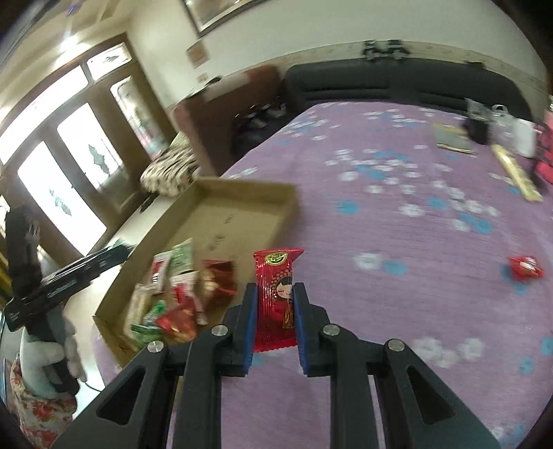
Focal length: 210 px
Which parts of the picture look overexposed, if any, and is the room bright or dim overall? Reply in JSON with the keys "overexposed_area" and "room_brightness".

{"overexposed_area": "the window or glass door panes on the left", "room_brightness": "bright"}

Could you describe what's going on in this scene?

A gripper reaches over a table covered with a purple floral cloth, with a red packet at its tips. Beside it is a tan, box-like container holding several colourful packets, and another robotic gripper arm is visible on the left. Behind the table are a dark sofa and a bright window or glass door.

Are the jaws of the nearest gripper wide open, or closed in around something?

Closed in around something

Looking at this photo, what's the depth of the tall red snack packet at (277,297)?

11.3 cm

